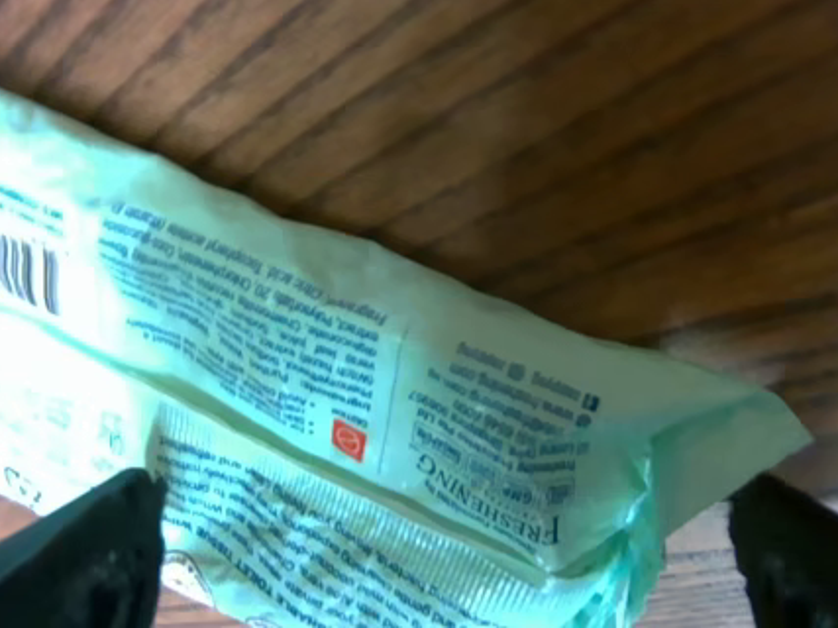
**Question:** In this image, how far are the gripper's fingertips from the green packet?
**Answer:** ~2.0 centimetres

